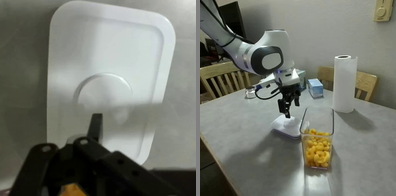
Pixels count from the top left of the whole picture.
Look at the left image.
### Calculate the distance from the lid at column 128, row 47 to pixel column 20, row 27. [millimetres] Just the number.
103

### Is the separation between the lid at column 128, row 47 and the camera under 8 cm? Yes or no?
no

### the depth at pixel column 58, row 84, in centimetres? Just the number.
19.2

